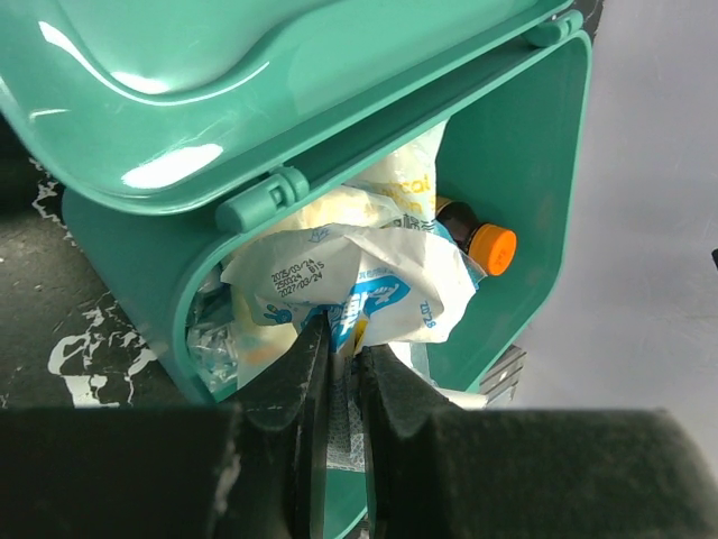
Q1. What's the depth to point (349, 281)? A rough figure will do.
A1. 110 millimeters

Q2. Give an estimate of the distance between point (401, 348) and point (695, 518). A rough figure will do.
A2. 93 millimeters

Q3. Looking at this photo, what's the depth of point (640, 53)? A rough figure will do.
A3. 493 millimeters

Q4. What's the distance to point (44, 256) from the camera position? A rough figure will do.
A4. 183 millimeters

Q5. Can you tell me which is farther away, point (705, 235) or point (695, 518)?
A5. point (705, 235)

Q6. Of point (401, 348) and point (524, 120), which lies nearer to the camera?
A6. point (401, 348)

